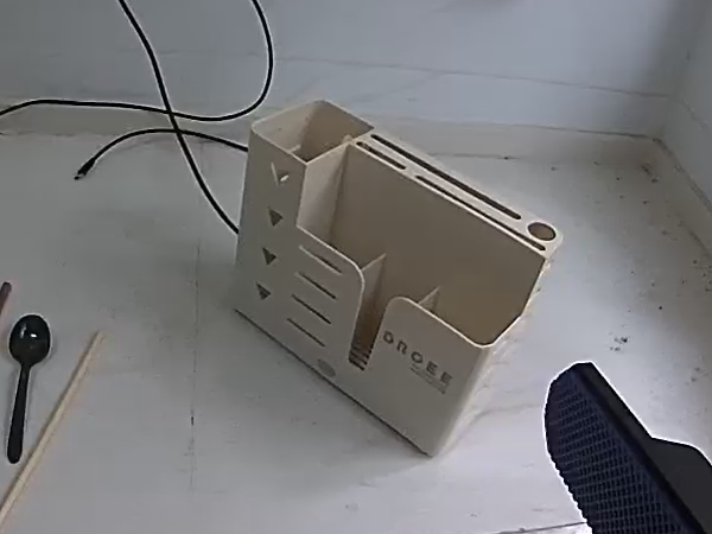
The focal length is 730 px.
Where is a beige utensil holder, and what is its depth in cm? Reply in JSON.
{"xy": [376, 264], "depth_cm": 49.4}
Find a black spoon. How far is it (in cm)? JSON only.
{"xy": [27, 339], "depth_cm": 52.4}
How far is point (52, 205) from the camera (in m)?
0.683
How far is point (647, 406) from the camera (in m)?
0.519
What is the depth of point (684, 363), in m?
0.560
